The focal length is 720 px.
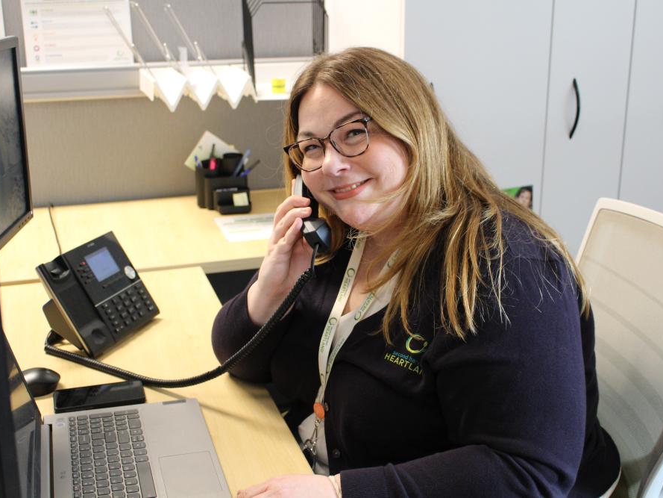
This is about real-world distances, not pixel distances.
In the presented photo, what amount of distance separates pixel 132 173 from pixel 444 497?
1681 millimetres

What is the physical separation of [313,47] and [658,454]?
1.74 meters

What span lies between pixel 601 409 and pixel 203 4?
5.57 feet

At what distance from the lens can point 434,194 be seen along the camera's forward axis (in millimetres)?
1080

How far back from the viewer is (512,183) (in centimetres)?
224

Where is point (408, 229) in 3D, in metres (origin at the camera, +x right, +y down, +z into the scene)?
(0.12, -0.03, 1.09)

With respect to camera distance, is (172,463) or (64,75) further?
(64,75)

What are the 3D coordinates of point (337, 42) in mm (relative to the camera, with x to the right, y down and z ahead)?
(19, -643, 2244)

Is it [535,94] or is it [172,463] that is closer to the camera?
[172,463]

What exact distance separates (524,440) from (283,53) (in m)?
1.82

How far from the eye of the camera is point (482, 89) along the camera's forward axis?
2114 millimetres

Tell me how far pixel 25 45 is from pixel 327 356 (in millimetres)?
1541

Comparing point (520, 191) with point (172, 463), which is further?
point (520, 191)

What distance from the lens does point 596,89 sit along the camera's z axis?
2.20 m

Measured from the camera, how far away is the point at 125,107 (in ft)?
7.25

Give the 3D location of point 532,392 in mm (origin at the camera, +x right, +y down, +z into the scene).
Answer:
(250, 178, 895)

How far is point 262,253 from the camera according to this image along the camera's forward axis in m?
1.78

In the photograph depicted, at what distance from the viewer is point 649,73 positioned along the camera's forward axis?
2.23 meters

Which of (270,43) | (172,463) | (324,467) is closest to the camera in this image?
(172,463)

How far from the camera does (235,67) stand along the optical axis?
2190 millimetres

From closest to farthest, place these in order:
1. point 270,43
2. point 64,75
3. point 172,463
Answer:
point 172,463 < point 64,75 < point 270,43

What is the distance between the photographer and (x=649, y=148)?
231cm

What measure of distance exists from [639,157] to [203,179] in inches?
54.5
